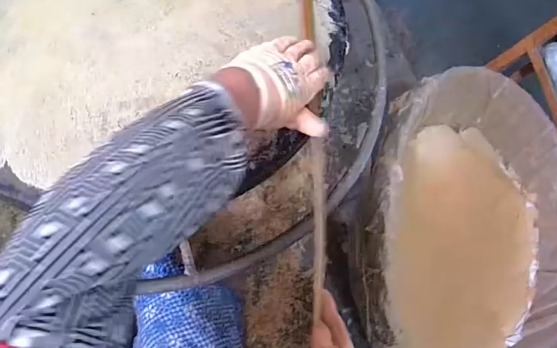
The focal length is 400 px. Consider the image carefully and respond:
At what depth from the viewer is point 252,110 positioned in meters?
0.345

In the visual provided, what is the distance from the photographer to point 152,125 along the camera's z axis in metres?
0.264

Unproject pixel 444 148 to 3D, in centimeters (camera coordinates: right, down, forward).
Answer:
(38.3, -6.0, 84.1)

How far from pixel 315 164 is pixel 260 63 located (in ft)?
2.292

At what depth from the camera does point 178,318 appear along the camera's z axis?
1.475 ft

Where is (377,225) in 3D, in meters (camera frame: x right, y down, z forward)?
(0.159, 0.078, 0.608)

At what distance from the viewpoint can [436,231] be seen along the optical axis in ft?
2.693

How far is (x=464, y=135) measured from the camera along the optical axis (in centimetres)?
88.5

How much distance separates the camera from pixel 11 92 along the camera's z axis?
0.374m

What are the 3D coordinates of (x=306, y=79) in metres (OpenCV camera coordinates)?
(0.034, -0.103, 0.427)

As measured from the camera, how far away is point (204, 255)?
36.53 inches

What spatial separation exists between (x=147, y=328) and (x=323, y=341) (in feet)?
0.757

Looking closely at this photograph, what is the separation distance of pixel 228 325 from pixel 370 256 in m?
0.260

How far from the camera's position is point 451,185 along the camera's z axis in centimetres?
84.1

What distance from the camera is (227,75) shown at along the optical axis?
34.6 cm
